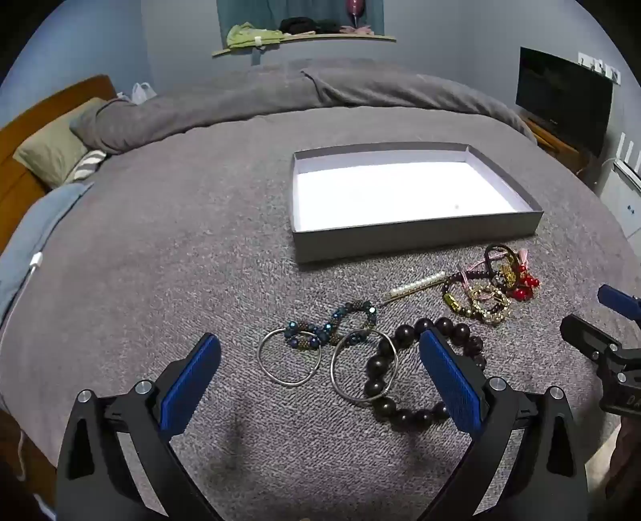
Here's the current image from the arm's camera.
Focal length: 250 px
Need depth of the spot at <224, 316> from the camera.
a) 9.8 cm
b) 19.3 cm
b
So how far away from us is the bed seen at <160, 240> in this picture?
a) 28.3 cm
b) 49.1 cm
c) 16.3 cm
a
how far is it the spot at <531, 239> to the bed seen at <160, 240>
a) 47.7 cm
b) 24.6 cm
a
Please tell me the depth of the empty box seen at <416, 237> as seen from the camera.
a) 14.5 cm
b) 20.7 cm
b
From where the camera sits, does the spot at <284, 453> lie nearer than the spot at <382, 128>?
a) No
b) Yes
b
